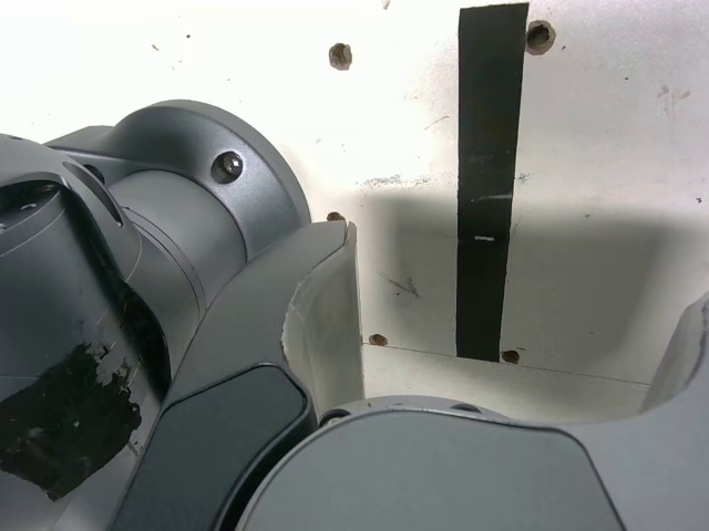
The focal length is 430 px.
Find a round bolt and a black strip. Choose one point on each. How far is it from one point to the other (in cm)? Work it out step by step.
Round bolt: at (227, 166), depth ≈ 17.2 cm
Black strip: at (486, 166), depth ≈ 15.6 cm
Offset in the image plane ≈ 9.8 cm
Depth offset = 17.2 - 15.6 = 1.6 cm
Total distance = sqrt(offset in the image plane^2 + depth offset^2) = sqrt(9.8^2 + 1.6^2) = 9.9 cm
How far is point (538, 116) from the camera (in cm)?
14.2
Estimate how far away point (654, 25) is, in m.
0.120
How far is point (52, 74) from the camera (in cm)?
19.1
